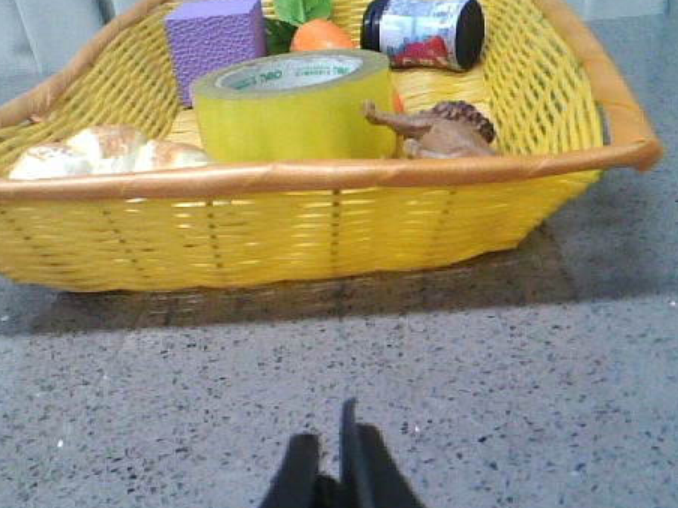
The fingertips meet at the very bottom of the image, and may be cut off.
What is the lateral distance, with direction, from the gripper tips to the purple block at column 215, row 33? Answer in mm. About 78 millimetres to the left.
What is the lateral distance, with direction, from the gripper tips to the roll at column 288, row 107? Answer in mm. About 22 millimetres to the left.
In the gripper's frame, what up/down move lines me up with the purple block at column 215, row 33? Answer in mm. Go 55 millimetres up.
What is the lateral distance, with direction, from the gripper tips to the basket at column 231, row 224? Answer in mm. About 38 millimetres to the left.
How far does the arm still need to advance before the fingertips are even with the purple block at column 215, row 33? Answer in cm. I'd say 42.9 centimetres.
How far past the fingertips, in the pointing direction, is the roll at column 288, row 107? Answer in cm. The roll at column 288, row 107: 27.5 centimetres.
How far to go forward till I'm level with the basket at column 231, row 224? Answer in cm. Roughly 16.8 centimetres ahead of the tips.
